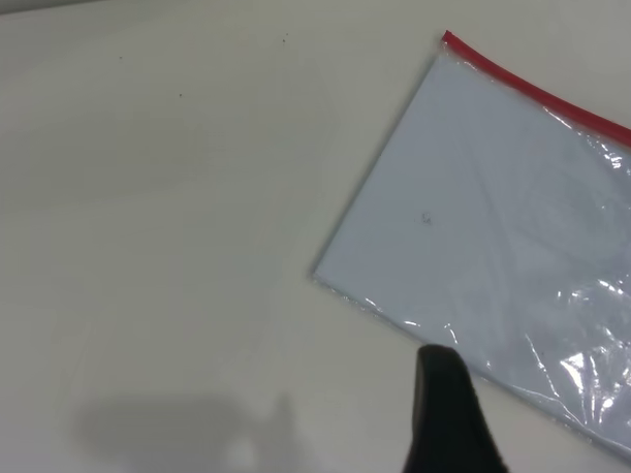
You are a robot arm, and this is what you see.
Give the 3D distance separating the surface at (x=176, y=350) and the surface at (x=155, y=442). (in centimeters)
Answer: 5.8 centimeters
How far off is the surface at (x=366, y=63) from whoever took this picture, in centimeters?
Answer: 51.2 centimeters
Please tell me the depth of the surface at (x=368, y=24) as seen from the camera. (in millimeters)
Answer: 524 millimeters
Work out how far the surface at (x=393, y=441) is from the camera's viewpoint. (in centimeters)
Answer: 42.1 centimeters
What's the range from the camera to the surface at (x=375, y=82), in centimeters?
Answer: 50.8 centimeters
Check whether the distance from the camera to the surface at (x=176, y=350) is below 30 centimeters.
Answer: Nope
